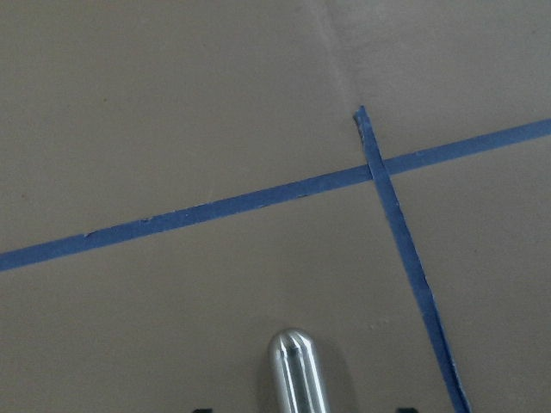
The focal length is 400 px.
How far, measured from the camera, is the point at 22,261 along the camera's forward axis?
0.211m

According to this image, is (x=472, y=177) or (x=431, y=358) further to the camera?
(x=472, y=177)

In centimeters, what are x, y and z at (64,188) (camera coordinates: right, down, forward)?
(-11.7, -1.2, 22.2)

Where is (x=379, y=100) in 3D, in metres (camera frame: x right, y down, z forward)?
(0.063, -0.066, 0.243)

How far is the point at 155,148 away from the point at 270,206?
2.92 inches

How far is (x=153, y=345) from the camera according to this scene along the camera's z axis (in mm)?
204

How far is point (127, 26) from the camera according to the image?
247 millimetres

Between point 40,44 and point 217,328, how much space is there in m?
0.200

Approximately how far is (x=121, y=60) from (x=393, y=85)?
0.543 feet

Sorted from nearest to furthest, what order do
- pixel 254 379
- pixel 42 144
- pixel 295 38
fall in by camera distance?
pixel 254 379 → pixel 42 144 → pixel 295 38

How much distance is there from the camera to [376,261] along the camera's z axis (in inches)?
8.63

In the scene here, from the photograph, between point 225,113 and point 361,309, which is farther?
point 225,113

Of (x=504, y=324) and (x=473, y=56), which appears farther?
(x=473, y=56)

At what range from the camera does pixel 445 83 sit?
0.812ft

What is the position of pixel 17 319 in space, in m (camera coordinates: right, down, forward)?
(-0.133, 0.057, 0.205)

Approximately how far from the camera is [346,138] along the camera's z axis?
0.236 metres

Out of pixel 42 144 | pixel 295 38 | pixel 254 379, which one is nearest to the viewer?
pixel 254 379

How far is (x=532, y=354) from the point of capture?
21.1 cm

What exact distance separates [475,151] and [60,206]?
239 millimetres

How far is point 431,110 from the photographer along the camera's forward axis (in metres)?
0.243

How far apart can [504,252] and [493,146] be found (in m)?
0.063

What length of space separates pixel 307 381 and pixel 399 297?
66 mm

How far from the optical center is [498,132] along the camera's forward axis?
241 millimetres
